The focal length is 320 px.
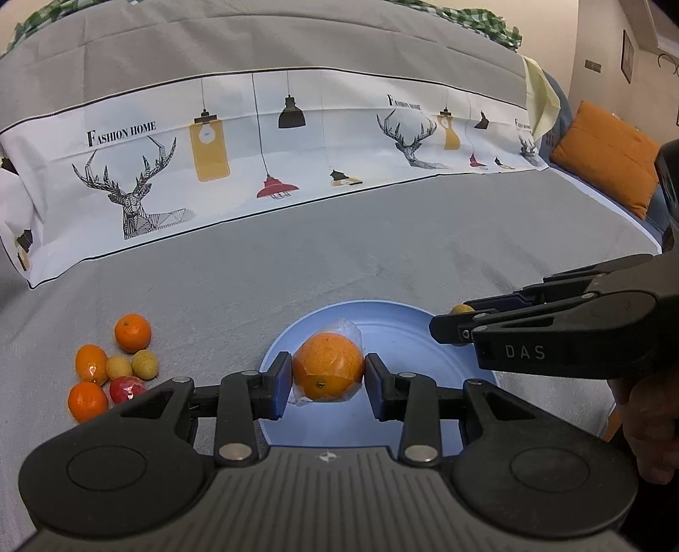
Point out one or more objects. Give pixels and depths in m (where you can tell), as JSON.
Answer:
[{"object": "blue plate", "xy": [408, 336], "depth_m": 0.299}, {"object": "yellow fruit", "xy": [461, 309]}, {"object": "orange cushion", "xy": [607, 157]}, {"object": "printed cloth band", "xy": [255, 140]}]

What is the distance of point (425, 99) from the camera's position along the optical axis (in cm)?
67.4

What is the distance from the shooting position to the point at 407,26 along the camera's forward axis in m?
0.574

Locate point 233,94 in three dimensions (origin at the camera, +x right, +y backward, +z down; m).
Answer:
(-0.177, -0.480, -0.344)

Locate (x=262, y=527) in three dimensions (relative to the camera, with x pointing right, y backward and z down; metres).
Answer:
(-0.011, -0.040, 0.040)

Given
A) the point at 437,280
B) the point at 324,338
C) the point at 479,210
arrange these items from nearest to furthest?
the point at 324,338 < the point at 437,280 < the point at 479,210

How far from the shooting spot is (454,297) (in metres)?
0.356

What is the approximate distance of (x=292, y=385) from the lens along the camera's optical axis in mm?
144

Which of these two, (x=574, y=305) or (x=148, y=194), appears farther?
(x=148, y=194)

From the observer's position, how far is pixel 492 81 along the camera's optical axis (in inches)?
30.13

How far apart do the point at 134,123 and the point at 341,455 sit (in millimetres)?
580

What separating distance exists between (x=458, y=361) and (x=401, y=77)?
66.4 centimetres

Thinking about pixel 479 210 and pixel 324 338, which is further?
pixel 479 210

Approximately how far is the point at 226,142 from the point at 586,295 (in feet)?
1.861

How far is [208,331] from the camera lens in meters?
0.296

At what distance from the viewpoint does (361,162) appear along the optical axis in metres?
0.645

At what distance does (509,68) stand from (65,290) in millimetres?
1335

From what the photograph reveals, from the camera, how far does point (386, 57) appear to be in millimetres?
583
